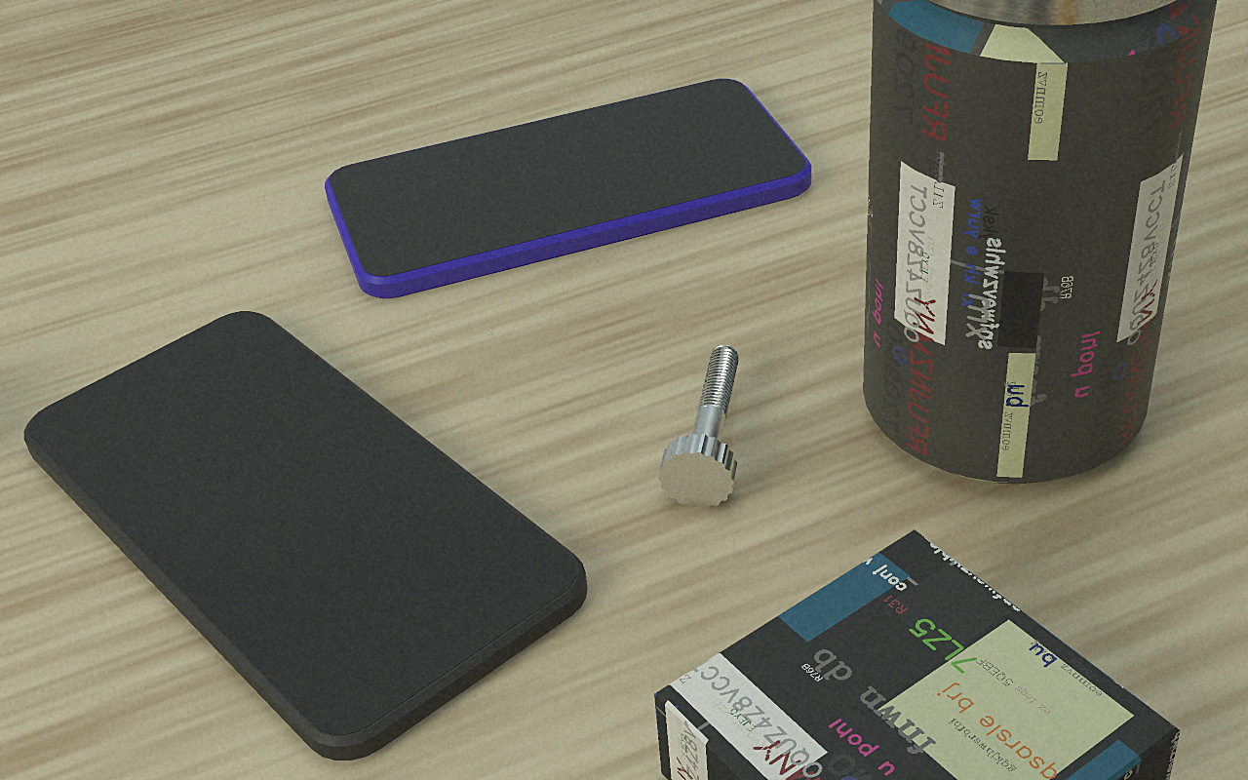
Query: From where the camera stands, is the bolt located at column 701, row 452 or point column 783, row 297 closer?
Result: the bolt located at column 701, row 452
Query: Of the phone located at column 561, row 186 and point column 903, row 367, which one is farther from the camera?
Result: the phone located at column 561, row 186
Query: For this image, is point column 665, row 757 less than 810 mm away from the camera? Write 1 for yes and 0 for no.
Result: 1
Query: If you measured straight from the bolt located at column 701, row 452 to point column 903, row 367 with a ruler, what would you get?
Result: 54 mm
